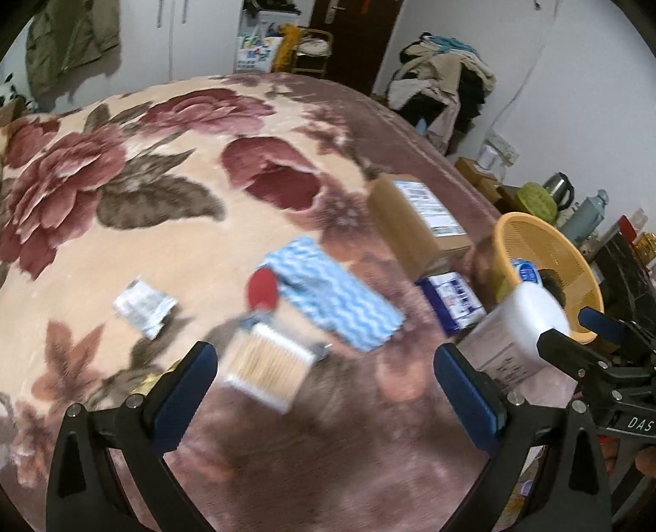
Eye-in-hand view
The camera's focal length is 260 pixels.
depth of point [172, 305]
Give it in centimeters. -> 24.0
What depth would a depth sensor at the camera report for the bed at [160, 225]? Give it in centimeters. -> 33.7
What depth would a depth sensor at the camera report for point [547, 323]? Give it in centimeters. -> 19.0
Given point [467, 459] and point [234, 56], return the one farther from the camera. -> point [234, 56]
